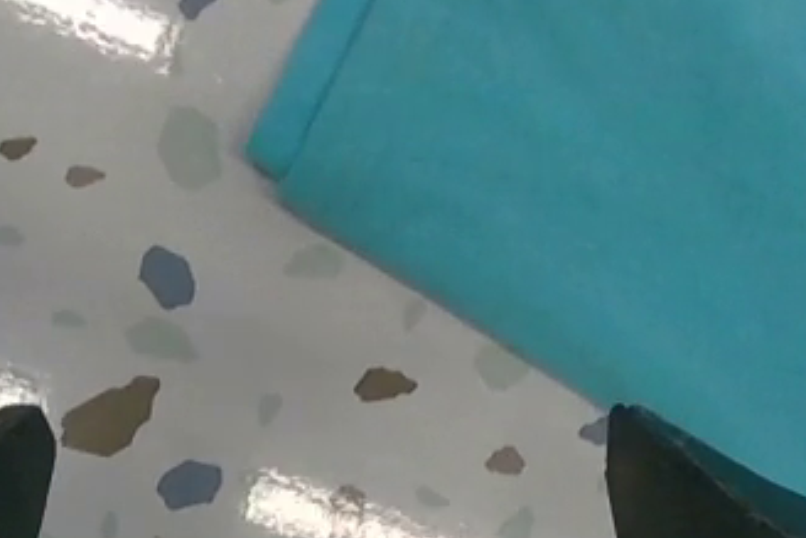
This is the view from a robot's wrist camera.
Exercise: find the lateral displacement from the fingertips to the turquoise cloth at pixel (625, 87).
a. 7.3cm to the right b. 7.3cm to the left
a. 7.3cm to the right
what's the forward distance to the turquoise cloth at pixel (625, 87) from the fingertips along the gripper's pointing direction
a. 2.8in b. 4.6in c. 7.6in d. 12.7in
b. 4.6in
